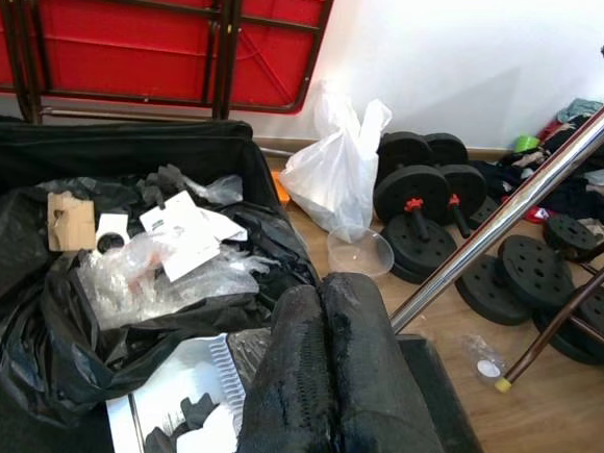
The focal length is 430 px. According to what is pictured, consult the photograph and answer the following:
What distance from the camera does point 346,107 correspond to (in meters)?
1.091

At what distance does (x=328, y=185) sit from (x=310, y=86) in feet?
0.954

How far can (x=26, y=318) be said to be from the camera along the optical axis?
0.560 metres

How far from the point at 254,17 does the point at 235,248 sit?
529 mm

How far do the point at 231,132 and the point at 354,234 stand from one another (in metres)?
0.448

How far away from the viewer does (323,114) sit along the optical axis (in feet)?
3.676

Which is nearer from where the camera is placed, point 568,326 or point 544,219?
point 568,326

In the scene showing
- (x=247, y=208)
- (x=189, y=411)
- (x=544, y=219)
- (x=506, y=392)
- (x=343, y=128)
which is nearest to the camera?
(x=189, y=411)

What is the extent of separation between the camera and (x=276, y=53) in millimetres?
1008

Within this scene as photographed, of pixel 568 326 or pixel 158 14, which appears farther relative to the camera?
pixel 568 326

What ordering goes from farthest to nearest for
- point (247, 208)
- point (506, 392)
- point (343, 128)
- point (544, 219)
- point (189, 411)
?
point (544, 219) > point (343, 128) > point (506, 392) > point (247, 208) > point (189, 411)

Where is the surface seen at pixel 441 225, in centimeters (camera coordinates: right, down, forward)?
(41.4, -0.3, 124.7)

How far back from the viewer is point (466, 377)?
3.058 feet

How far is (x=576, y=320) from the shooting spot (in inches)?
37.10

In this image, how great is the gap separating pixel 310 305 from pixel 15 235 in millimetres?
669

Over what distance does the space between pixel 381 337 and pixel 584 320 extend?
117.9cm

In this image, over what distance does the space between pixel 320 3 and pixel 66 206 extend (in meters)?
0.694

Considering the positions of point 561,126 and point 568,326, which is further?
point 561,126

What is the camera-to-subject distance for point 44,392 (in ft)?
1.750

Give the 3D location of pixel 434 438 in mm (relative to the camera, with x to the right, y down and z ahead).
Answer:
(21, 33, 66)

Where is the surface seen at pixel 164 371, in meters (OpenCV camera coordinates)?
(-0.194, 0.204, 0.593)

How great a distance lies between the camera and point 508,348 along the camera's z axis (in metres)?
1.020

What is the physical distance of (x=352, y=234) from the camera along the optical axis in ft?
3.626
